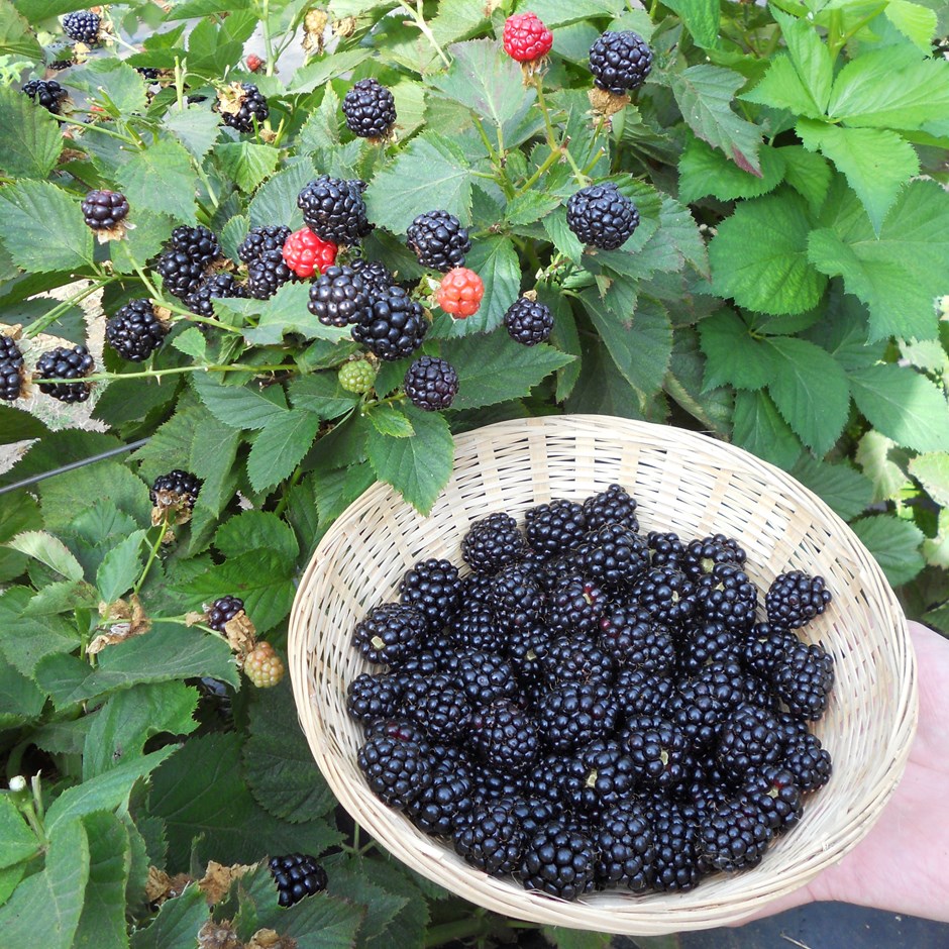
Q: Give the depth of the ripe blackberry at pixel column 625, row 848 relative to the camera. In mm, please.
A: 361 mm
Q: What's the 3D distance the ripe blackberry at pixel column 625, row 848 to the green leaf at pixel column 283, row 760? In mm, please.
A: 131 mm
Q: From end to end, how long is the ripe blackberry at pixel column 625, row 848? In mm, please.
A: 27 mm
Q: What's the distance from my viewpoint to the green leaf at pixel column 283, row 760? In mm, please.
A: 424 mm
